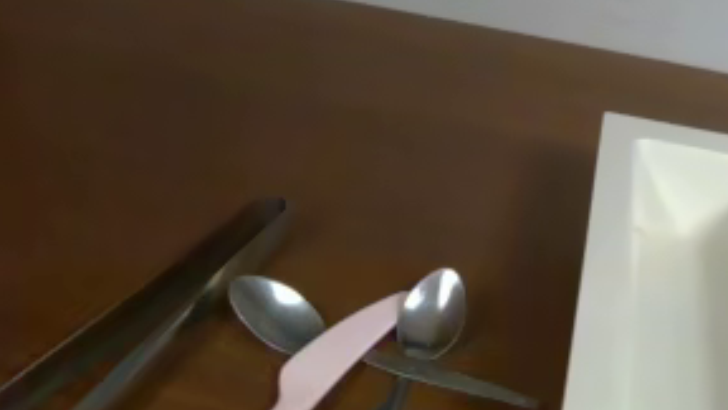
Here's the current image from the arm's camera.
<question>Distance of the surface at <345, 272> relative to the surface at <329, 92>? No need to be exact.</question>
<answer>173 millimetres</answer>
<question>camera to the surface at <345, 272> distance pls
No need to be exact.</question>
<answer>379 millimetres</answer>
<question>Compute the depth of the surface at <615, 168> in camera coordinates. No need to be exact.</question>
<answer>364 millimetres</answer>
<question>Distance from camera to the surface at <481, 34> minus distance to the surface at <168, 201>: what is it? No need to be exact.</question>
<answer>180 millimetres</answer>
